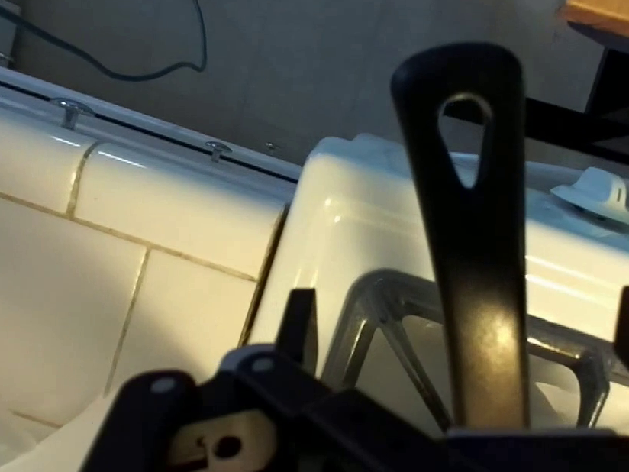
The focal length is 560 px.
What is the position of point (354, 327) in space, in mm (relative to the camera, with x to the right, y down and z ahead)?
(21, 48, 295)

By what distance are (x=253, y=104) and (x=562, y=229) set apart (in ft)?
3.123

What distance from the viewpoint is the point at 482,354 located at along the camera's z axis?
15.4cm

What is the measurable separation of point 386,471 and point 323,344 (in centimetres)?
22.2

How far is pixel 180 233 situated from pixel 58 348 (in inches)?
3.65

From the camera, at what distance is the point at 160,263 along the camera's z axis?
0.992 ft

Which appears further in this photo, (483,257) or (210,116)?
(210,116)

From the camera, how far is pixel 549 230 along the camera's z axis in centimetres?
28.0

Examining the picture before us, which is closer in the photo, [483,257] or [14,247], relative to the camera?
[483,257]

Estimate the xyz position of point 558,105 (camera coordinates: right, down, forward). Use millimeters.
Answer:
(485, -261, 1077)

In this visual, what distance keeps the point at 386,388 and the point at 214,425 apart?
0.683 feet

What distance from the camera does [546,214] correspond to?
0.306 m

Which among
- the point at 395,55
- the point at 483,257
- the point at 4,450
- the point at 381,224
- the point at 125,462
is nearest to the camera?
the point at 125,462

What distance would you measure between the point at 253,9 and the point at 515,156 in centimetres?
110.1

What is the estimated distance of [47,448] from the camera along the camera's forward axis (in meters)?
0.234

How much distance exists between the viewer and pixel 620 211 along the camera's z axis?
319 mm

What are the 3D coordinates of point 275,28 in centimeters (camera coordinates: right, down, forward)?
(-7.7, -41.7, 114.1)

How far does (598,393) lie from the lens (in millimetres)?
265

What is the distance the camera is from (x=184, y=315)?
0.304 meters

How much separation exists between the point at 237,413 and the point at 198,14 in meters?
1.172

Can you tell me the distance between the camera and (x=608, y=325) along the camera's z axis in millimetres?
283

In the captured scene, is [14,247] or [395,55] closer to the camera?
[14,247]

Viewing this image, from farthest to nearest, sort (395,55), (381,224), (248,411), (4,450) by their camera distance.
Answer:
1. (395,55)
2. (381,224)
3. (4,450)
4. (248,411)
